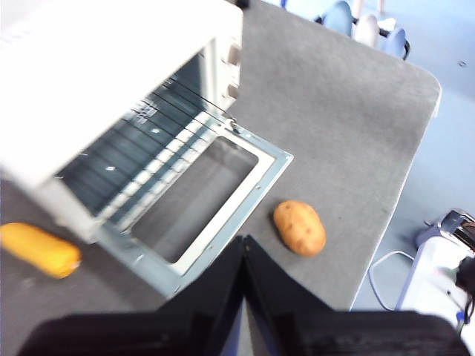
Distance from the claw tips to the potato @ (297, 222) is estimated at 15.3 in.
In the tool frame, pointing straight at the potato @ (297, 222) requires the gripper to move down.
